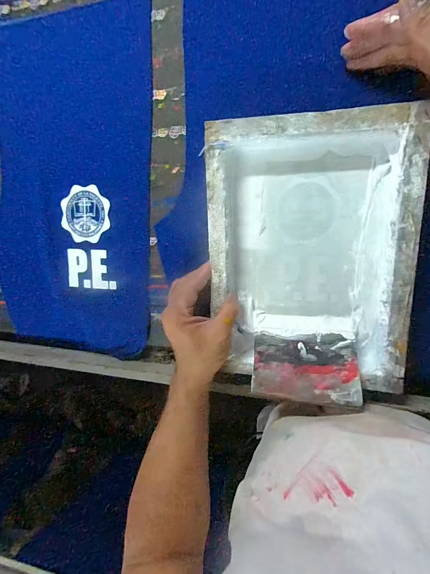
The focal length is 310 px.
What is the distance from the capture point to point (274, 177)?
40.8cm

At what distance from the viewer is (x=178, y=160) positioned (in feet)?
1.46

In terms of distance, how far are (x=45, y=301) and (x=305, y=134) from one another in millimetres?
522

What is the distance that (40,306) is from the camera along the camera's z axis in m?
0.59

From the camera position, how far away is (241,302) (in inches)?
17.49

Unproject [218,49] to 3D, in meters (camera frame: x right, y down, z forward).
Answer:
(0.004, -0.328, 0.426)

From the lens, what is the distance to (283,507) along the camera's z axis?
0.32 m

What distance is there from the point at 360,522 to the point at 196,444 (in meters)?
0.19

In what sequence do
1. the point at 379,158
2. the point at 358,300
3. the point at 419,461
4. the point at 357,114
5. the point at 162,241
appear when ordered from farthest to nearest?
the point at 162,241 > the point at 358,300 > the point at 379,158 > the point at 357,114 > the point at 419,461

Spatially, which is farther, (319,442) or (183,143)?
(183,143)

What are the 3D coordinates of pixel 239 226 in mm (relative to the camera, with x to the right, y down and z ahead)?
(33, -85, 433)

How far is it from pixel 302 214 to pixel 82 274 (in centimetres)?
36.5

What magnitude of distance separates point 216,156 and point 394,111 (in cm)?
19.7

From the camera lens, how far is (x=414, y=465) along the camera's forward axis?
0.28 meters

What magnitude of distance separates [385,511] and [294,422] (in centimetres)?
14.0

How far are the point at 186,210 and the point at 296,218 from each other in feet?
0.53

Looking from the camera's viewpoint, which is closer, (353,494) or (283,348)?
(353,494)

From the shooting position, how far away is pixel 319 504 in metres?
0.30

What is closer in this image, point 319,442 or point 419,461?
point 419,461

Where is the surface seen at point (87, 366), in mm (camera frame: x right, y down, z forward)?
(-232, 144, 561)

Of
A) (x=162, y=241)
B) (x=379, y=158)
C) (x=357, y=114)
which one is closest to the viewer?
(x=357, y=114)

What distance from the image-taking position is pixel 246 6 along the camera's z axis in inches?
16.09

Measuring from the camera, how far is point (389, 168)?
369 millimetres
